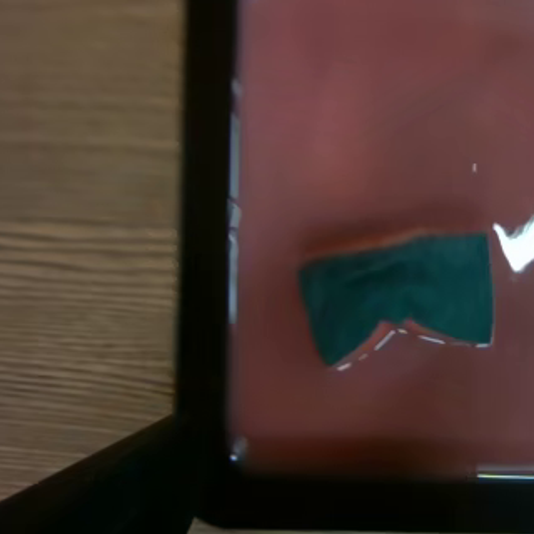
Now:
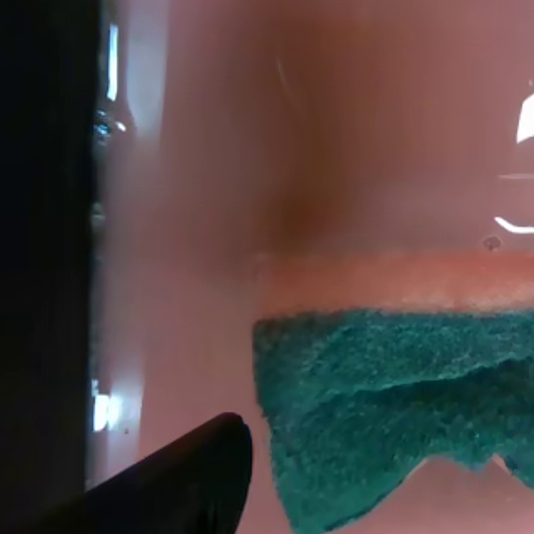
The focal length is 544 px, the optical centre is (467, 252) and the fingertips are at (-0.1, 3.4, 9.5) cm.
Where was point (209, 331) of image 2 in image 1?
[277, 283]
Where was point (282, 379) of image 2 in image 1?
[311, 285]
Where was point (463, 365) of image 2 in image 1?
[381, 264]
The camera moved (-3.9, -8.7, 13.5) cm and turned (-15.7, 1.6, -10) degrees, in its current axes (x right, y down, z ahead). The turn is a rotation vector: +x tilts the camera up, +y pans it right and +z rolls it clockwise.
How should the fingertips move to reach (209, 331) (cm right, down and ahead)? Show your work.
Match in image 1: (277, 283)
Lens distortion: small
With the camera's turn undone = (277, 283) rotated by (15.7, -1.6, 10) degrees = (264, 95)
Shift in y = 95 − 331 = -236 px
Pixels from centre = 95 − 252 = -157 px
Depth = (focal length × move down − pixels from centre × move ahead) / shift = (544 × (-8.7) − (-157) × 13.5) / (-236) = (-4732.8 − (-2119.5)) / (-236) = -2613.3 / (-236) = 11.1 cm
Right of the camera = (x − centre x) × depth / focal length = (209 − 467) × 11.1 / 544 = -5.3 cm
Down from the camera = (y − centre y) × depth / focal length = (331 − 252) × 11.1 / 544 = 1.6 cm
From the fingertips = (right, down, depth) − fingertips = (-5.3, 1.6, 11.1) − (-0.1, 3.4, 9.5) = (-5.2, -1.8, 1.6) cm
Between the fingers? no
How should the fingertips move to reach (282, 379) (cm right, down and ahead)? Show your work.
Match in image 1: (311, 285)
Lens distortion: small
With the camera's turn undone = (311, 285) rotated by (15.7, -1.6, 10) degrees = (300, 104)
Shift in y = 104 − 379 = -275 px
Pixels from centre = 104 − 252 = -148 px
Depth = (focal length × move down − pixels from centre × move ahead) / shift = (544 × (-8.7) − (-148) × 13.5) / (-275) = (-4732.8 − (-1998)) / (-275) = -2734.8 / (-275) = 9.9 cm
Right of the camera = (x − centre x) × depth / focal length = (282 − 467) × 9.9 / 544 = -3.4 cm
Down from the camera = (y − centre y) × depth / focal length = (379 − 252) × 9.9 / 544 = 2.3 cm
From the fingertips = (right, down, depth) − fingertips = (-3.4, 2.3, 9.9) − (-0.1, 3.4, 9.5) = (-3.3, -1.1, 0.4) cm
Between the fingers? maybe
